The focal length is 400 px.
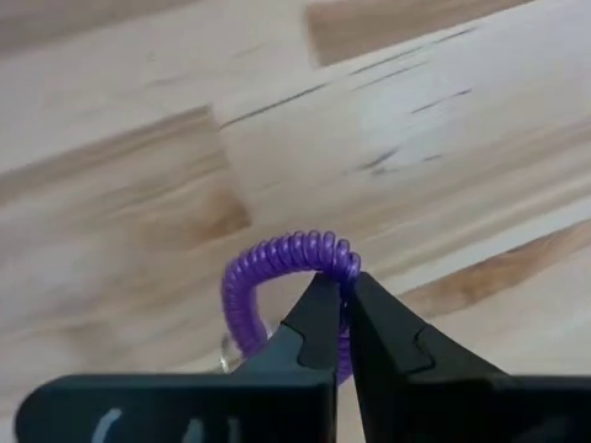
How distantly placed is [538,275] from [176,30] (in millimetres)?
174

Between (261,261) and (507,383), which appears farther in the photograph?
(261,261)

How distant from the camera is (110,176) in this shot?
139 mm

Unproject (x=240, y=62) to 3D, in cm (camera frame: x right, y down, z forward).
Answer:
(-1.9, -5.6, 14.0)

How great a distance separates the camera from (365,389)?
0.266ft

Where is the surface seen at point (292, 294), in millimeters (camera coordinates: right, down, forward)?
(-1, 28, 155)

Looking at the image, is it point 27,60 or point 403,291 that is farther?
point 403,291

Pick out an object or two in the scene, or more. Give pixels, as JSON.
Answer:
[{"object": "purple keychain", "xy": [285, 277]}]

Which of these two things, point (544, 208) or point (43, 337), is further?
point (544, 208)

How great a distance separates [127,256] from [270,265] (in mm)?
62

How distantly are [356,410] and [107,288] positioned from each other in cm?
11.0

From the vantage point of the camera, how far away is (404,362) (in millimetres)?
61

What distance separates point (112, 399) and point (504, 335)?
0.18 meters

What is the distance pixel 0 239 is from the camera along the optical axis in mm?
137

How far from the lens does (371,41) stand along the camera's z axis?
0.478 ft

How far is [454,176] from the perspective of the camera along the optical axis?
0.16m

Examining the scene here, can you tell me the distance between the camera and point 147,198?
142mm

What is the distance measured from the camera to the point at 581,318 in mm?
176
